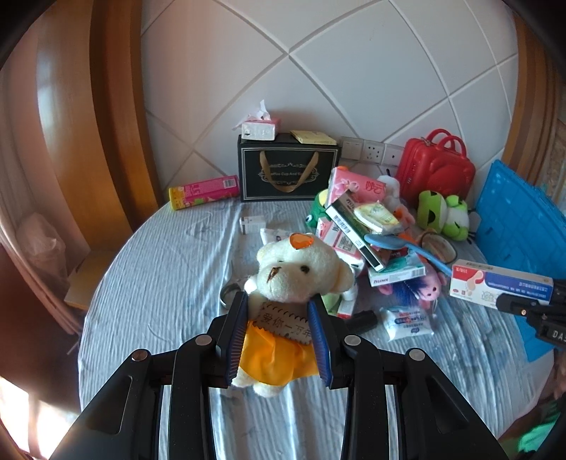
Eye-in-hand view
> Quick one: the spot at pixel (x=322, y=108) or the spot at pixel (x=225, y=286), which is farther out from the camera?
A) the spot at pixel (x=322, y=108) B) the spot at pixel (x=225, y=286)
A
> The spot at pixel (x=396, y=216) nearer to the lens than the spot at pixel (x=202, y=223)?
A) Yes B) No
A
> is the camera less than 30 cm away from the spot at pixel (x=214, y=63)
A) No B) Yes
A
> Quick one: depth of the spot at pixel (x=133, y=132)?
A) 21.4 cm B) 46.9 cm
B
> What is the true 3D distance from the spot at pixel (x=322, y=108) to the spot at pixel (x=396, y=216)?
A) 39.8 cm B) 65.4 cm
A
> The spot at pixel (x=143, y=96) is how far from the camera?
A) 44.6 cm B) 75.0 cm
A
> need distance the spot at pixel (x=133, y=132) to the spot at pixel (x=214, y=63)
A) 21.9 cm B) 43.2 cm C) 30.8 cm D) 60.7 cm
C
